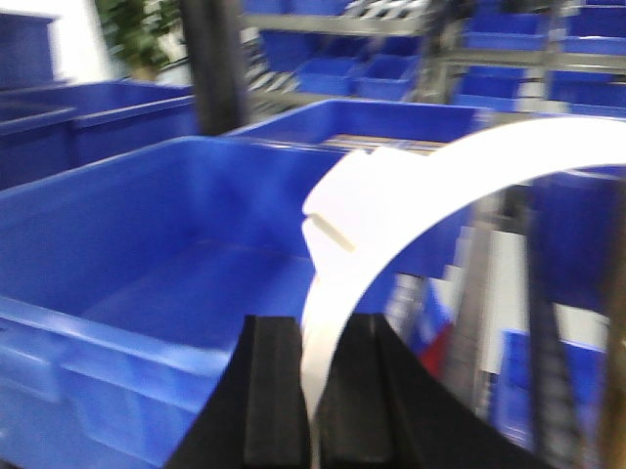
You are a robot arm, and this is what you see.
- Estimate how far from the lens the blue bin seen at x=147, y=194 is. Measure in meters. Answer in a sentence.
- In camera coordinates, the blue bin seen at x=147, y=194 has a depth of 0.594 m.
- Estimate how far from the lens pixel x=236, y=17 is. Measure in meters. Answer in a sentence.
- In camera coordinates, pixel x=236, y=17 has a depth of 0.909 m.
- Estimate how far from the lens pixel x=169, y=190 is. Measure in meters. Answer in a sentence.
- In camera coordinates, pixel x=169, y=190 has a depth of 0.635 m.
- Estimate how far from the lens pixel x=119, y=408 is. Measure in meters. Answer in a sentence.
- In camera coordinates, pixel x=119, y=408 has a depth of 0.267 m.
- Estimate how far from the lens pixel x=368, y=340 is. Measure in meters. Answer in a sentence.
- In camera coordinates, pixel x=368, y=340 has a depth of 0.104 m.
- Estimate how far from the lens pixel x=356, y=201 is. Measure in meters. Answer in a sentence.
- In camera coordinates, pixel x=356, y=201 has a depth of 0.116 m.
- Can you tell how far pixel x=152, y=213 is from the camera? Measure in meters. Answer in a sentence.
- The z-distance from the camera to pixel x=152, y=213 is 0.607 m.
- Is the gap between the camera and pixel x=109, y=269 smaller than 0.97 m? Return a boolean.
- True
